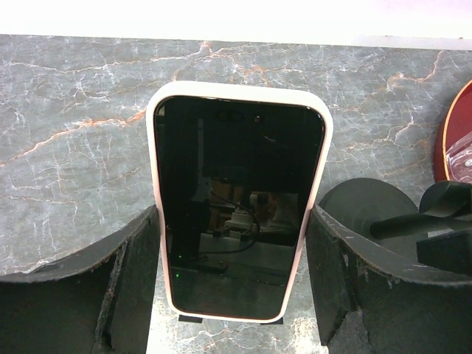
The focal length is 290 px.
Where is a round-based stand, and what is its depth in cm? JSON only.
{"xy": [359, 202], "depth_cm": 28.3}
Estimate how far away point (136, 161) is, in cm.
29.9
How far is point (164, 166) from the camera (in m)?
0.13
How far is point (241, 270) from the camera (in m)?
0.16
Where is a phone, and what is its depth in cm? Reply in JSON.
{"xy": [238, 153], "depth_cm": 12.6}
